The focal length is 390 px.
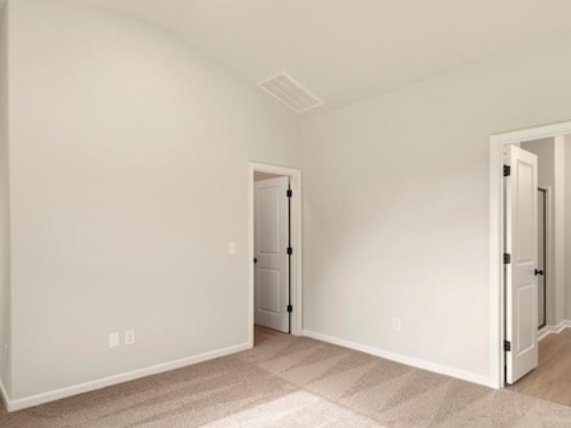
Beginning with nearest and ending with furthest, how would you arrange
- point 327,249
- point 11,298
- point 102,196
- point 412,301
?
point 11,298 < point 102,196 < point 412,301 < point 327,249

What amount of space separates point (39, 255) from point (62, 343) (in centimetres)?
75

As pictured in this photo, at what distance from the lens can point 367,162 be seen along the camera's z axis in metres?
4.41

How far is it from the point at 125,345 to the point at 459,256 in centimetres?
314

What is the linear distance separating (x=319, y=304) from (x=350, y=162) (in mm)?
1763

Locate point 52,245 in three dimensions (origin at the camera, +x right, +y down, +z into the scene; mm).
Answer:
(-1866, 257, 3000)

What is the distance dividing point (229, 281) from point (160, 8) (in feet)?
8.81

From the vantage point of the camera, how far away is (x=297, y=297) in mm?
5032

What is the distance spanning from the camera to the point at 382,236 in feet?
13.9

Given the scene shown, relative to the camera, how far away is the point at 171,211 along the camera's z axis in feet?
12.3

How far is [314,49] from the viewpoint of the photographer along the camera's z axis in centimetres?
376

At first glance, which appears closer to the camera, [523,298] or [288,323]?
[523,298]

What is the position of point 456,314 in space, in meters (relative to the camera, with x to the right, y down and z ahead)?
(1.57, 0.94, 3.67)

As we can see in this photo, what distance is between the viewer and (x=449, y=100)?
12.5 feet

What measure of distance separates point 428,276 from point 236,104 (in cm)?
272

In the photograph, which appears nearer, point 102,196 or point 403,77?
point 102,196

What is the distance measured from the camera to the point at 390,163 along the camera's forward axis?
4.21 m

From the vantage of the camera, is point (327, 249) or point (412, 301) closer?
point (412, 301)

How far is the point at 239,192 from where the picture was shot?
14.4 ft

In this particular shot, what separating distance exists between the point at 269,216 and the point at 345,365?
2283 millimetres

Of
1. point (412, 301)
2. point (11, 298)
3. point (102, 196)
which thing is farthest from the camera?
point (412, 301)

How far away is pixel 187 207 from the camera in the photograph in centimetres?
389

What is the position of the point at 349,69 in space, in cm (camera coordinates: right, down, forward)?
(61, -140, 397)
